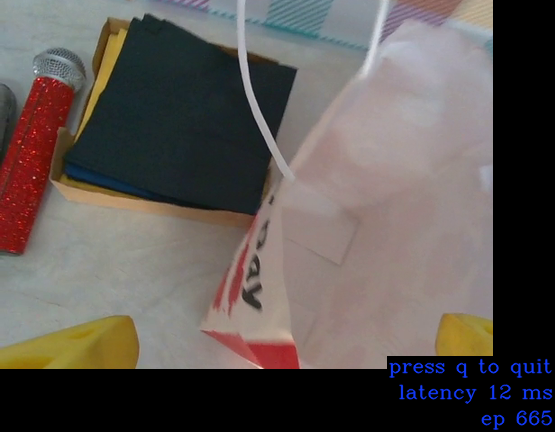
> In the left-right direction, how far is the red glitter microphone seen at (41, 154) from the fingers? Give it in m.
0.243 meters left.
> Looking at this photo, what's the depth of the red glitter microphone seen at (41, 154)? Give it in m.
0.351 meters.
